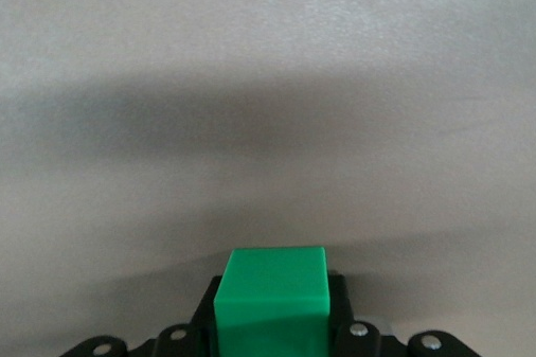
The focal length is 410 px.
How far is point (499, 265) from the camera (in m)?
0.151
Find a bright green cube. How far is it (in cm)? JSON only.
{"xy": [271, 304], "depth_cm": 12.0}
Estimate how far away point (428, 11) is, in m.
0.130
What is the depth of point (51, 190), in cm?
14.4
